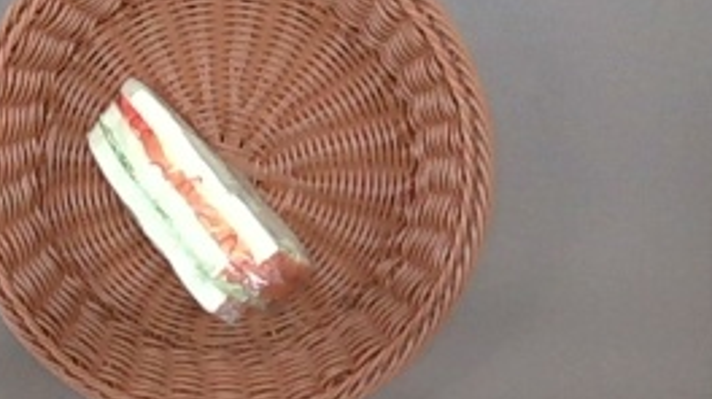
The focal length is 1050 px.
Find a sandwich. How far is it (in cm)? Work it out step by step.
Pixel: (195, 195)
Opposite edges: (148, 239), (226, 165)
Size in pixels = sqrt((226 - 148)**2 + (239 - 165)**2) = 108 px
Real size ~ 5.6 cm
Distance = focal length * real size / size in pixels = 1050 * 5.6 / 108 = 54.4 cm
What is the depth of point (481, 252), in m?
0.582
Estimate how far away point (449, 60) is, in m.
0.555
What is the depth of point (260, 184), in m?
0.615
